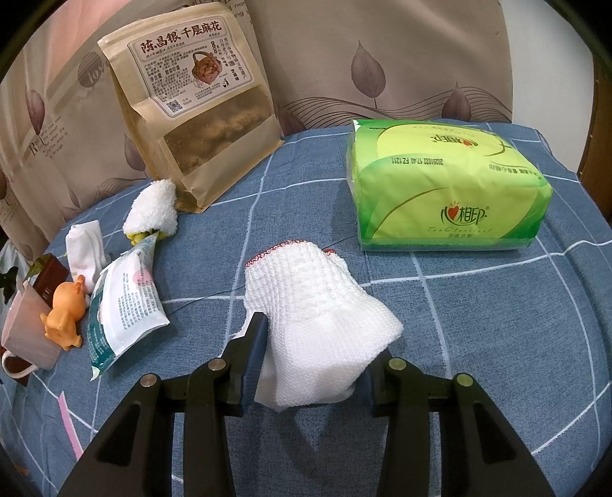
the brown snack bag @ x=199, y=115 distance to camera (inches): 7.6
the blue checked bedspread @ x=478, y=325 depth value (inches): 4.1
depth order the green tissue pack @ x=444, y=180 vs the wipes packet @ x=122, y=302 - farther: wipes packet
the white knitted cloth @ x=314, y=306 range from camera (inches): 4.0
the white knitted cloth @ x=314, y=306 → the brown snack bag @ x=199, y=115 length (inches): 8.8
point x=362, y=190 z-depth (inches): 4.7
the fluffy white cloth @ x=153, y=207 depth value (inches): 7.4
